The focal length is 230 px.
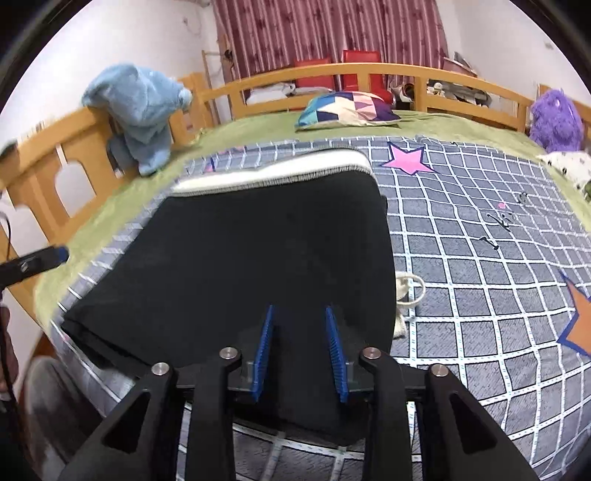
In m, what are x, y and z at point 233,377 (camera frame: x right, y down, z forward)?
(-0.023, 0.043, 0.067)

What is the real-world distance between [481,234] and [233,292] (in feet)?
0.982

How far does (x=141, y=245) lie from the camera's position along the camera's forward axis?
237 millimetres

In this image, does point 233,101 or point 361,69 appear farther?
point 233,101

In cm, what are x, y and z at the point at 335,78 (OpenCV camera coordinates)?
(33.9, -164.5, 169.1)

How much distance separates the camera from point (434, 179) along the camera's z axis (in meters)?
0.346

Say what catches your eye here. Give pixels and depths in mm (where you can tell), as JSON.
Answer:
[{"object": "blue plush", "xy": [144, 111], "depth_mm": 527}, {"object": "wooden rail", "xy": [369, 70], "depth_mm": 759}, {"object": "purple plush", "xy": [556, 118]}, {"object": "white drawstring", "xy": [406, 292], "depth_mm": 189}, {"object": "patterned pillow", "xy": [347, 109], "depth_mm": 667}]

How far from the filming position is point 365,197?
0.189m

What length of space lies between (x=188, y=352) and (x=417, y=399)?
13.9 centimetres

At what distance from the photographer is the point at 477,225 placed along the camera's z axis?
0.243m

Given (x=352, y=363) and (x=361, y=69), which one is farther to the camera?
(x=361, y=69)

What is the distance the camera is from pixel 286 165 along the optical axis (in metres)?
0.230

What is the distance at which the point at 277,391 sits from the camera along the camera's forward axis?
106 mm

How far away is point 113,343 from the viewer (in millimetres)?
138

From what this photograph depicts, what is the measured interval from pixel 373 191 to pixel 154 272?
0.227 metres

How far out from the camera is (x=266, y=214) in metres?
0.214

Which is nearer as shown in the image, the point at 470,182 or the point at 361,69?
the point at 470,182

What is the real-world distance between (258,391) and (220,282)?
0.118 meters
